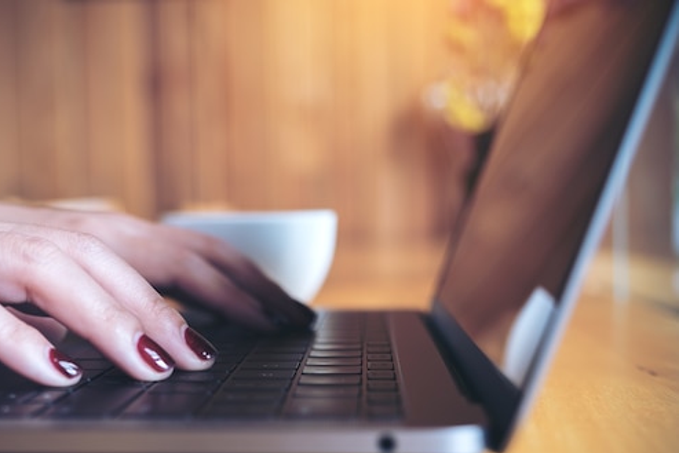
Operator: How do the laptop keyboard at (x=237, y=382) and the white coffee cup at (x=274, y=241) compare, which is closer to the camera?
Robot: The laptop keyboard
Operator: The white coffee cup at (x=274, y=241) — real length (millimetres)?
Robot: 91 millimetres
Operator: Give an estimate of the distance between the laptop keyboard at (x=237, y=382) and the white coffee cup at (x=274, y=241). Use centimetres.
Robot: 32.4 centimetres
